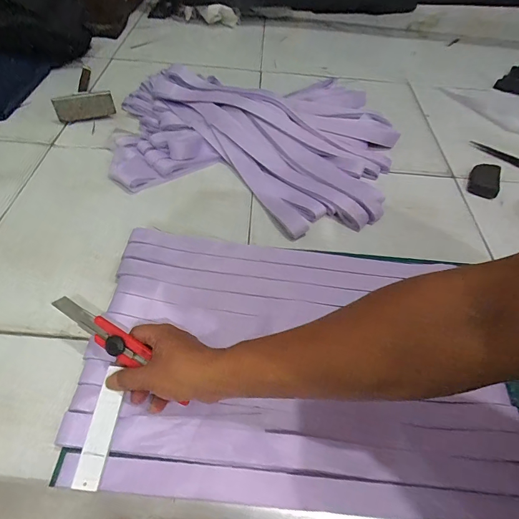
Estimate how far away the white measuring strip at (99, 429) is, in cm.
36.8
